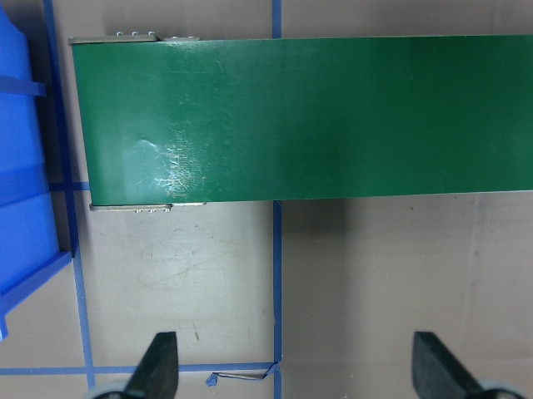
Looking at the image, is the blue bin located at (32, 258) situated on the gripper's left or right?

Left.

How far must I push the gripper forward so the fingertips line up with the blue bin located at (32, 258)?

233mm.

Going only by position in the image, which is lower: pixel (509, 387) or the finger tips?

Pixel (509, 387).

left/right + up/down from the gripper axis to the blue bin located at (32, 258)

Left by 258mm, down by 28mm.

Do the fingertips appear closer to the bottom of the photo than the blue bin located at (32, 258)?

Yes.

